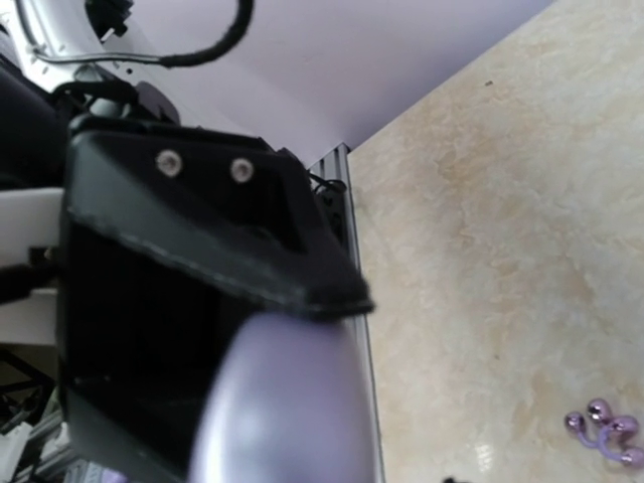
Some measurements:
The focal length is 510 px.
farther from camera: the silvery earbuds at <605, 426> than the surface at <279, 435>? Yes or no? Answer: Yes.
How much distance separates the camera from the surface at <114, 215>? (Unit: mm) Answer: 113 millimeters.
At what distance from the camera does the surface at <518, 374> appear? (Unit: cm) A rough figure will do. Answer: 33 centimeters.
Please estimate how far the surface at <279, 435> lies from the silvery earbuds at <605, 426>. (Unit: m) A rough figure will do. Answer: 0.26 meters.
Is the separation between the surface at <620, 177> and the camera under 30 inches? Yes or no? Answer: Yes.
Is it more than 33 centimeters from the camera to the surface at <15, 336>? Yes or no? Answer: No.
